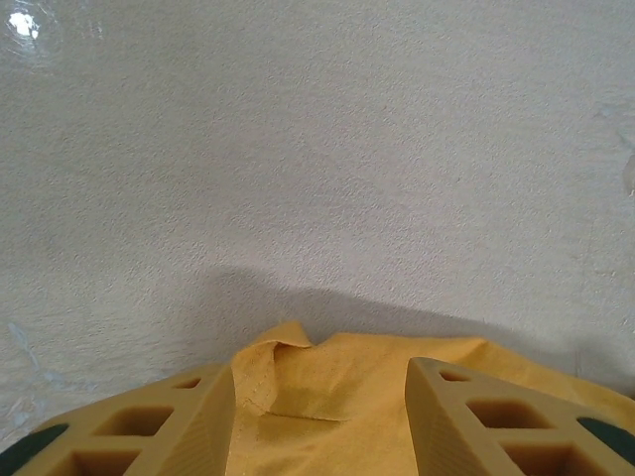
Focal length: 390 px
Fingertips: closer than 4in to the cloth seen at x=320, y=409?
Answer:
yes
